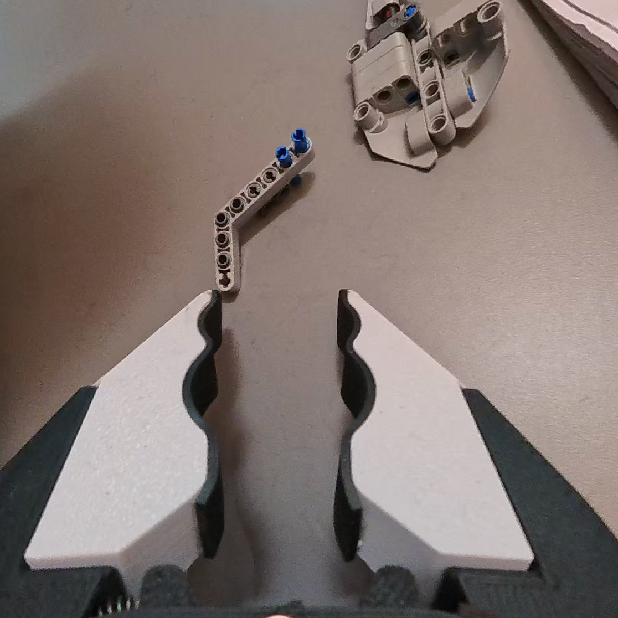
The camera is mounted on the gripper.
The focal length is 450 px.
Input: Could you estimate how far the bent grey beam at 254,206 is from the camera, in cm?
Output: approx. 17.4 centimeters
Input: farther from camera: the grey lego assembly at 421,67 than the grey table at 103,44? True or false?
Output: false
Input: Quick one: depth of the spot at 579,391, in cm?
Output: approx. 13.0 centimeters
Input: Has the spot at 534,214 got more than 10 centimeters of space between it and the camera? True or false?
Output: true
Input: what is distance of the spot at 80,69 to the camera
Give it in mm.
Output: approx. 263 millimeters
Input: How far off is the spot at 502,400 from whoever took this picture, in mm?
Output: approx. 134 millimeters
